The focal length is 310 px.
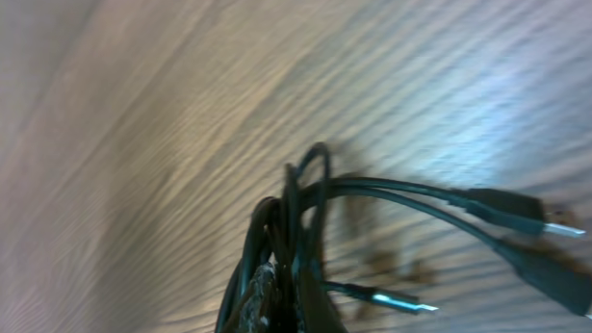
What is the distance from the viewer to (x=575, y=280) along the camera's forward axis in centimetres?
12.5

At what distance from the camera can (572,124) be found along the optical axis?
0.431 feet

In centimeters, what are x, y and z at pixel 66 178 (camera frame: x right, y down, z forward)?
(-30.3, 1.6, 40.7)

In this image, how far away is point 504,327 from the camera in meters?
0.14

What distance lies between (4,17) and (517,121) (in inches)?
20.03

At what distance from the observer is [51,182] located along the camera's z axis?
43.5 cm

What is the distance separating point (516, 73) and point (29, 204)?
626 millimetres

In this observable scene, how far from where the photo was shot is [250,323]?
6.0 centimetres

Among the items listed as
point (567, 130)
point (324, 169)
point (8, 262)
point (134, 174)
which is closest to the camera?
point (567, 130)

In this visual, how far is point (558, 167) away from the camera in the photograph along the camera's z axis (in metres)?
0.13

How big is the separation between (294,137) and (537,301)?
151mm

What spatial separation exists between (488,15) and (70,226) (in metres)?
0.48

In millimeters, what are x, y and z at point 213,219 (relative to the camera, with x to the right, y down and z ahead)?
(-66, 43, 250)

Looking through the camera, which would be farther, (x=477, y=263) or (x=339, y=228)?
(x=339, y=228)

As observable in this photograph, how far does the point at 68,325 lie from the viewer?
390 mm

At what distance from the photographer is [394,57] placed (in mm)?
174

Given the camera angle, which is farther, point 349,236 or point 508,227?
point 349,236

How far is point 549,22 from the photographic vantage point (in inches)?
5.37

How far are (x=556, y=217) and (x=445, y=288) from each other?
0.06 meters

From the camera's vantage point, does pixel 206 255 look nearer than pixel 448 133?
No

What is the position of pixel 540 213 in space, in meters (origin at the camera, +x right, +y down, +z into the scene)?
(0.103, 0.020, 0.132)

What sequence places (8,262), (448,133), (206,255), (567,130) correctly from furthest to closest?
(8,262) > (206,255) > (448,133) > (567,130)

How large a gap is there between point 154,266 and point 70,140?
233mm
